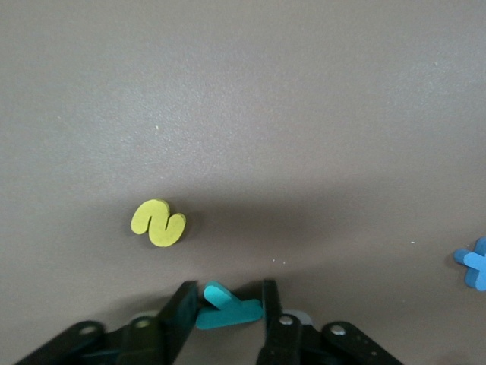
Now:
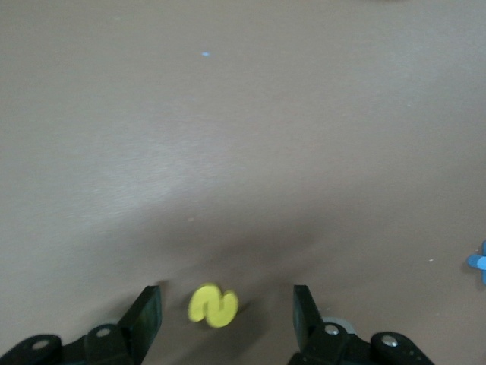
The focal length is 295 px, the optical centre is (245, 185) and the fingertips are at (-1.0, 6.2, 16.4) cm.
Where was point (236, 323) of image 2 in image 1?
[181, 249]
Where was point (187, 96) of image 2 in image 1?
out of view
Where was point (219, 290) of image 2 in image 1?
[168, 208]
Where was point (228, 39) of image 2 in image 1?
out of view
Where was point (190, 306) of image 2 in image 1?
[135, 216]
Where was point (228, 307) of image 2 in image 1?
[173, 228]
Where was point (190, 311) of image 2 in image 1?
[134, 221]
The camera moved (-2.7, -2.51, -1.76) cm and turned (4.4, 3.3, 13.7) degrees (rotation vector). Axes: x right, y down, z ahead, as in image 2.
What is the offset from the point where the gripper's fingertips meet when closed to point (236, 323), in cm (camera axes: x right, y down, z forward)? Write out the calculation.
Same point in image 1: (181, 249)
Lens distortion: small
Without the rotation = (181, 249) rotated by (-4.4, -3.3, -13.7) degrees = (182, 290)
Disparity in x = 182 - 236 = -54 px
Pixels from centre = 182 - 245 = -63 px
Depth = (focal length × move right - pixels from centre × move ahead) / disparity = (295 × (-2.7) - (-63) × (-1.76)) / (-54) = (-796.5 - 110.88) / (-54) = -907.38 / (-54) = 16.8 cm
Right of the camera = (x - centre x) × depth / focal length = (236 - 245) × 16.8 / 295 = -0.5 cm
Down from the camera = (y - centre y) × depth / focal length = (323 - 185) × 16.8 / 295 = 7.9 cm
From the fingertips = (right, down, depth) - fingertips = (-0.5, 7.9, 16.8) - (-1.0, 6.2, 16.4) = (0.5, 1.7, 0.4) cm
Between the fingers? maybe
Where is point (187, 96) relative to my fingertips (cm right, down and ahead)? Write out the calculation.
Same point in image 1: out of view, so can't triangulate
Depth ≈ 16.9 cm
Right of the camera = (x - centre x) × depth / focal length = (187 - 245) × 16.9 / 295 = -3.3 cm
Down from the camera = (y - centre y) × depth / focal length = (96 - 185) × 16.9 / 295 = -5.1 cm
From the fingertips = (right, down, depth) - fingertips = (-3.3, -5.1, 16.9) - (-1.0, 6.2, 16.4) = (-2.3, -11.3, 0.5) cm
Between the fingers? no
